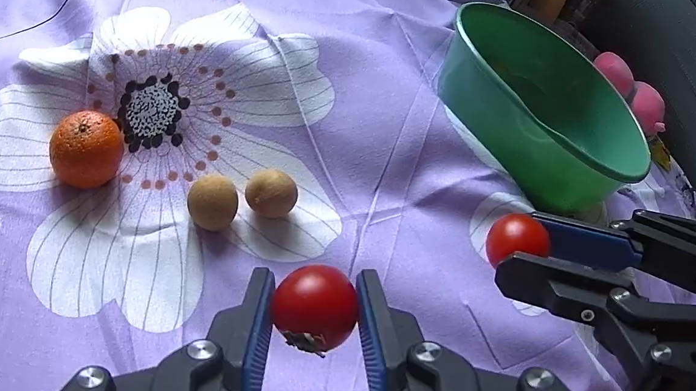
Relative to the camera, is the red tomato at <314, 308> closer or farther than the purple floral cloth at <380, 185>?
Answer: closer
Does the red tomato at <314, 308> stay within the width that fits between gripper fingers opened to 1 cm?
Answer: No
To drag the purple floral cloth at <380, 185> across to the red tomato at <314, 308>, does it go up or down in the image?
Answer: down
